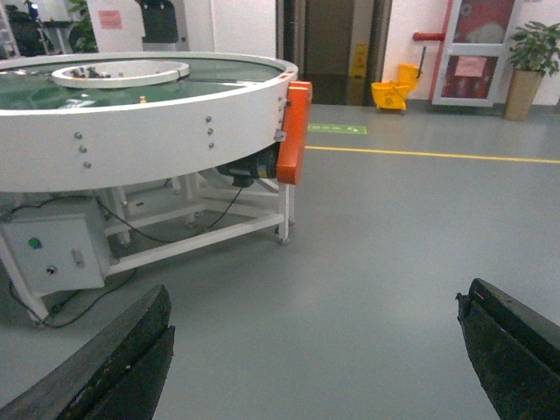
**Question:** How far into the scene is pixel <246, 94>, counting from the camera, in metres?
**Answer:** It's roughly 1.236m from the lens.

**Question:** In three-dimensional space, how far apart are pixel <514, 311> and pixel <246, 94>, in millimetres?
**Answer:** It's about 1257mm.

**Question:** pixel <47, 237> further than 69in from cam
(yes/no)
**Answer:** no

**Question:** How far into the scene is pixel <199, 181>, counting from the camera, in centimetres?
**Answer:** 215.7cm.

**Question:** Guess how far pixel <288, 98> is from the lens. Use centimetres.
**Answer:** It's roughly 148.2cm from the lens.

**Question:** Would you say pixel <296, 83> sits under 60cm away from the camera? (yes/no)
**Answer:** no

